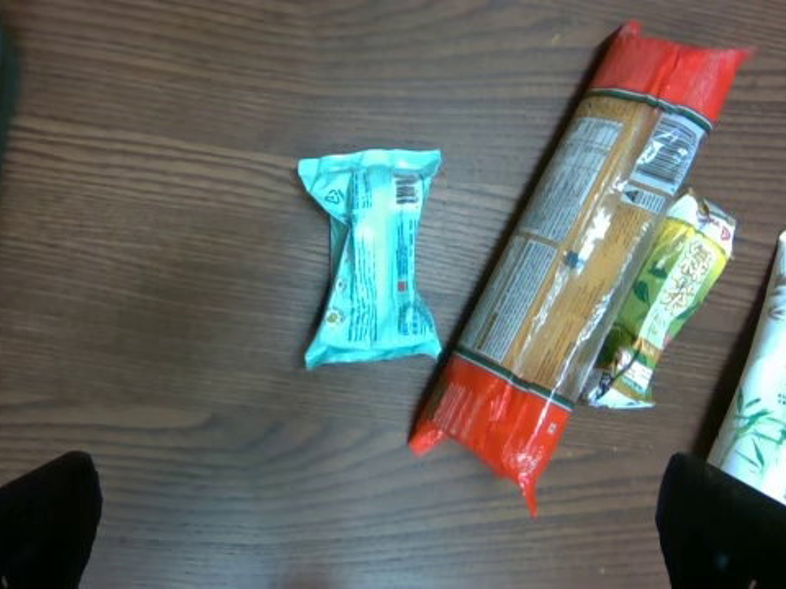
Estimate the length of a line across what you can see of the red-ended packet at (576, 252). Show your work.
Real size ≈ 26.6 cm
Edges: (481, 458), (674, 42)
Size in the image = √((674 - 481)² + (458 - 42)²) = 459 px
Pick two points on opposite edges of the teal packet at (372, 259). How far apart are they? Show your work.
Real size ≈ 12.3 cm
Edges: (369, 151), (376, 359)
Size in the image = √((376 - 369)² + (359 - 151)²) = 208 px
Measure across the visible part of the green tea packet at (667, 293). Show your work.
Real size ≈ 14.0 cm
Edges: (609, 406), (714, 204)
Size in the image = √((714 - 609)² + (406 - 204)²) = 228 px
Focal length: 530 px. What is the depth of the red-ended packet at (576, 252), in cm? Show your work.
Depth = focal length · real size / size in the image = 530 · 26.6 / 459 = 30.7 cm
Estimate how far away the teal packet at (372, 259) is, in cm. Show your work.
Depth = focal length · real size / size in the image = 530 · 12.3 / 208 = 31.3 cm
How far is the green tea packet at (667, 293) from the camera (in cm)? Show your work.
Depth = focal length · real size / size in the image = 530 · 14.0 / 228 = 32.5 cm
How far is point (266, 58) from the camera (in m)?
0.33
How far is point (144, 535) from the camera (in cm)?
32.2
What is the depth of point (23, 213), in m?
0.31
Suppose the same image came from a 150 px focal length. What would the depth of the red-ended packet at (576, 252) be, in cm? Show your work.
Depth = focal length · real size / size in the image = 150 · 26.6 / 459 = 8.7 cm
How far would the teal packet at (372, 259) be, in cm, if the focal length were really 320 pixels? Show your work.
Depth = focal length · real size / size in the image = 320 · 12.3 / 208 = 18.9 cm
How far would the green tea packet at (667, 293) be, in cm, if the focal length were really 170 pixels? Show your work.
Depth = focal length · real size / size in the image = 170 · 14.0 / 228 = 10.4 cm
